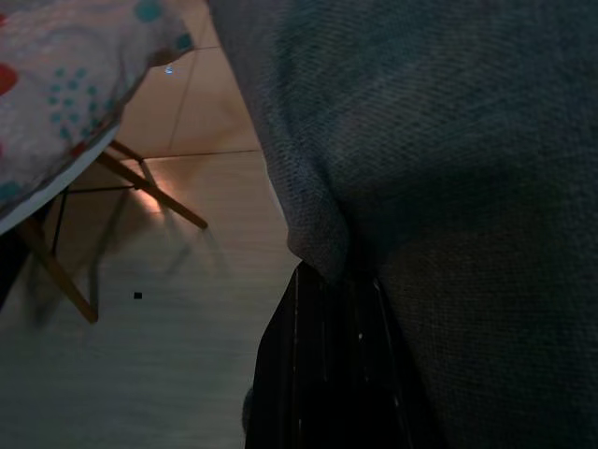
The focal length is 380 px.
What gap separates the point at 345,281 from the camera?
0.279 ft

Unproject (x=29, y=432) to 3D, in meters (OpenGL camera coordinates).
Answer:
(-0.601, -0.458, -0.836)

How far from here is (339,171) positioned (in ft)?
0.260

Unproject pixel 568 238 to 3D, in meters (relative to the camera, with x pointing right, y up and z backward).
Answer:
(0.041, -0.002, -0.059)

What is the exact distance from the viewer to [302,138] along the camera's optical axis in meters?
0.083

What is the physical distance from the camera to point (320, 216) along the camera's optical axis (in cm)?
8.2

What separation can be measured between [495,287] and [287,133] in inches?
2.01

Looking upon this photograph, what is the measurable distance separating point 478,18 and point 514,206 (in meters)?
0.032

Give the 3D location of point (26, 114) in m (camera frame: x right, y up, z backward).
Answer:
(-0.402, 0.157, -0.553)

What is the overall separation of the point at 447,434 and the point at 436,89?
0.200ft

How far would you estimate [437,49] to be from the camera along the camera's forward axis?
0.068 metres

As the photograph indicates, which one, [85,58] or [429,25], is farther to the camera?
[85,58]

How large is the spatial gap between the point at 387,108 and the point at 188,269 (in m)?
0.970

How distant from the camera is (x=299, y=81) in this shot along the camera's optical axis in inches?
3.24

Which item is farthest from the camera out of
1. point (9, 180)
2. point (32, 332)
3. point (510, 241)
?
point (32, 332)

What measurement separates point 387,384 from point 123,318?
1.007 m

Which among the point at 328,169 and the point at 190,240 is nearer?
the point at 328,169

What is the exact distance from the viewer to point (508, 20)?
2.44 inches

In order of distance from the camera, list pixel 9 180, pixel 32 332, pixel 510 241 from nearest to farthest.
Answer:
pixel 510 241 → pixel 9 180 → pixel 32 332

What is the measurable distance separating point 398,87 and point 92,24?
2.195 feet

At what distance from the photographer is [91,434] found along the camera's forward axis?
82.4 cm

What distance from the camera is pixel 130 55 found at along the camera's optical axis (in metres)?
0.595

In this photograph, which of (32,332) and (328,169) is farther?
(32,332)
